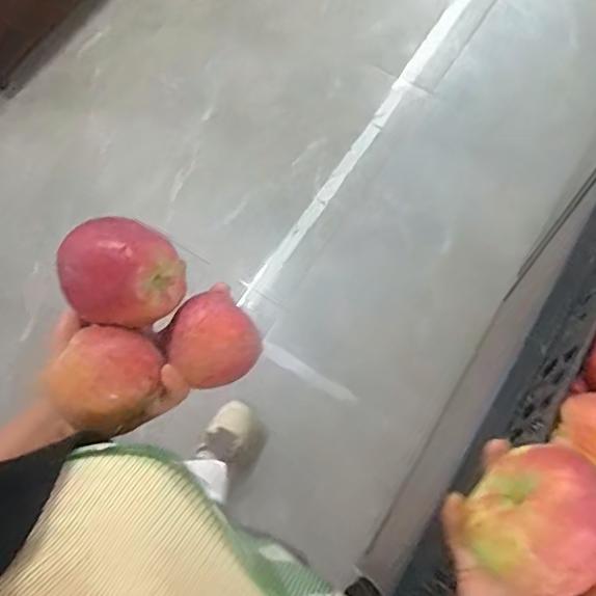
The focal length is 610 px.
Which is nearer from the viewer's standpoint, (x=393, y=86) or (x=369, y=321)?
(x=369, y=321)

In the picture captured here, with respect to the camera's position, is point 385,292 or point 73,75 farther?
point 73,75

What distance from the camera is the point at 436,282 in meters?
1.54

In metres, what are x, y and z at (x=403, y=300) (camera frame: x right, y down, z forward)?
(0.270, 0.007, 1.559)

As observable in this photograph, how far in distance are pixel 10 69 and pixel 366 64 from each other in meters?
1.06

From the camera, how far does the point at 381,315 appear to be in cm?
156.2

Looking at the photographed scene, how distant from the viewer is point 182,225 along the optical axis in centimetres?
158.6

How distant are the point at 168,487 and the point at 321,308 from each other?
1.26 m

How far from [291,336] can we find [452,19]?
113.4 centimetres

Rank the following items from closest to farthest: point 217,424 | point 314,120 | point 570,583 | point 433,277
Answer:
point 570,583, point 217,424, point 433,277, point 314,120

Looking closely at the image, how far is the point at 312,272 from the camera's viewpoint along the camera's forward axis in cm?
162.6

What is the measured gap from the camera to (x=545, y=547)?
316 mm

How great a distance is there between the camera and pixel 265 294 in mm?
1604

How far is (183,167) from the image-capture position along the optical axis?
5.519ft

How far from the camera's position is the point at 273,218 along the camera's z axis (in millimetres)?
1613

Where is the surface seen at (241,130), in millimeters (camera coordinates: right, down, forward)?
(-161, -477, 1733)

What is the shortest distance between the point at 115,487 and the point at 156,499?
0.077ft

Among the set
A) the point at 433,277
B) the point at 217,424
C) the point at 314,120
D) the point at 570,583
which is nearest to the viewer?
the point at 570,583

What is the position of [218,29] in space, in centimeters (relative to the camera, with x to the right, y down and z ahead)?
(-23.9, -80.6, 182.9)

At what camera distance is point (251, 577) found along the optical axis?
320 millimetres

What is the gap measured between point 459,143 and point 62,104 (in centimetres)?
114.8

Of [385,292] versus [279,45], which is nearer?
[385,292]

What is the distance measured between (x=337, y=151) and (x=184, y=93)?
48.4cm
